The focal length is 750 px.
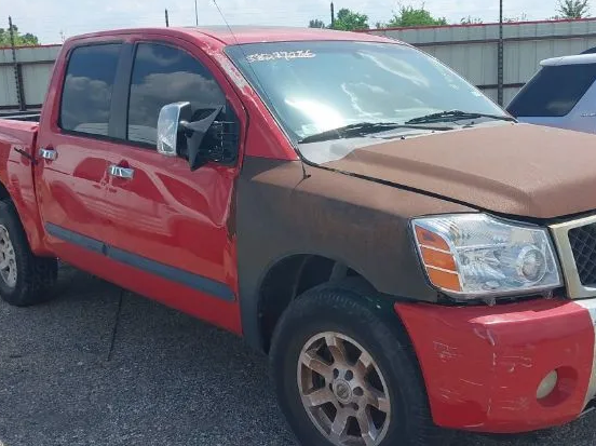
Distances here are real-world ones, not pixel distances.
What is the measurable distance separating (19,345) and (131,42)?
2113mm

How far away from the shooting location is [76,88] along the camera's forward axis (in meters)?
4.79

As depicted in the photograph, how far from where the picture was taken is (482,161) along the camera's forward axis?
9.85 feet

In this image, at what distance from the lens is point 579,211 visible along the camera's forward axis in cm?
276

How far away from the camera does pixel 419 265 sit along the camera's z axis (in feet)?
8.71

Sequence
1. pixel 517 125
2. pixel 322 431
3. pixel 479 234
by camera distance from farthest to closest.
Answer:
pixel 517 125 > pixel 322 431 > pixel 479 234

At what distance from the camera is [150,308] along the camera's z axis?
5.58 m

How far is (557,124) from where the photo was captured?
5.65m

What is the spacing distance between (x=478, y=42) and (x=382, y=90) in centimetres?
1163

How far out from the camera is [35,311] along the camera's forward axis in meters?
5.69

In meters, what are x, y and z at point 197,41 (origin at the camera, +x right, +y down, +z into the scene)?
(-0.51, -0.92, 3.81)

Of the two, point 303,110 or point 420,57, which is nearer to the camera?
point 303,110

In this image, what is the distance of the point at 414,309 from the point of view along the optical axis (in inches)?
106

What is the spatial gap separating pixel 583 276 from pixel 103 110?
2.91m

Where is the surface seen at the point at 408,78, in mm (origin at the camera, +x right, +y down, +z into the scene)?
(608, -795, 4094)

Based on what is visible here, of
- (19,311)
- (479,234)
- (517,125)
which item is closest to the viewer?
(479,234)

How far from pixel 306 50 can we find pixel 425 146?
1.02 metres

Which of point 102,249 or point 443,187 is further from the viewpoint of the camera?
point 102,249

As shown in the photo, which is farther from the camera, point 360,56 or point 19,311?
point 19,311

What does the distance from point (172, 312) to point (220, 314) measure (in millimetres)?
1840

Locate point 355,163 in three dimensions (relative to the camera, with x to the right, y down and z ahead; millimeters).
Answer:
(240, -246, 3105)

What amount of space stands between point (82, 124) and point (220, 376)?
68.4 inches

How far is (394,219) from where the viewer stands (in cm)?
273
